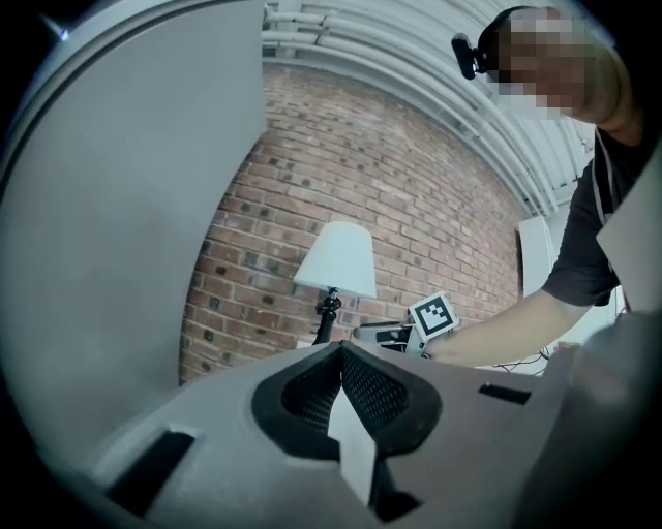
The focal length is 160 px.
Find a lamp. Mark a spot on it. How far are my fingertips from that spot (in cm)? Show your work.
Where the fingertips would meet: at (344, 336), depth ≈ 11.0 cm
Lamp: at (338, 263), depth ≈ 33.3 cm
Ahead = object depth - fingertip depth = 33.3 - 11.0 = 22.3 cm
Right of the fingertips ≈ 0.2 cm
Down from the fingertips ≈ -5.5 cm
Total distance = sqrt(ahead^2 + right^2 + down^2) = sqrt(22.3^2 + 0.2^2 + (-5.5)^2) = 23.0 cm
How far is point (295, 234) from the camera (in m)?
0.536
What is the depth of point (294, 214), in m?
0.544
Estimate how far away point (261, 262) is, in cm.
49.8
